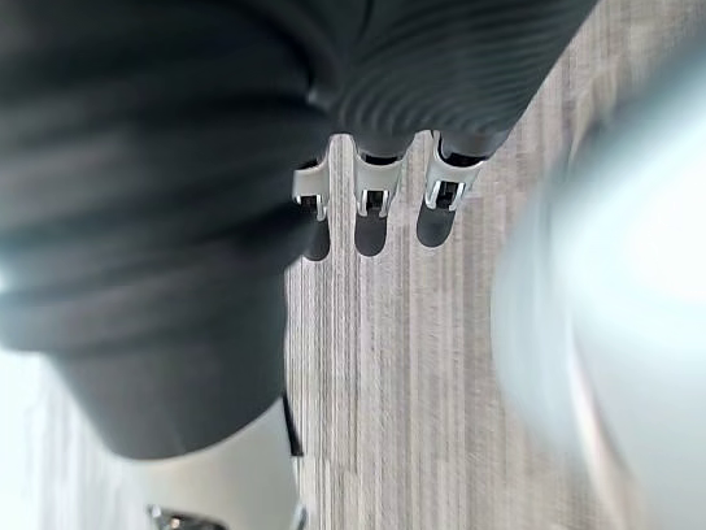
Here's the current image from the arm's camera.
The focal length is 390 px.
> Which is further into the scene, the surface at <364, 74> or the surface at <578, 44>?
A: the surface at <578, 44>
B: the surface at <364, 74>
A
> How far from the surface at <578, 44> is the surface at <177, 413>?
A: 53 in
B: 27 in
B
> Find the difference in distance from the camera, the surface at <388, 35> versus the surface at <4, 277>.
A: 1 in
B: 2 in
A
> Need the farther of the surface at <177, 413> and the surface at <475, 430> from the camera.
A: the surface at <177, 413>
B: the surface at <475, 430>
B
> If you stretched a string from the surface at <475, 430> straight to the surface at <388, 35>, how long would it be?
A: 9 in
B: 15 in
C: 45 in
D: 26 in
D
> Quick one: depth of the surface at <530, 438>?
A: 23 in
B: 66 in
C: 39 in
A
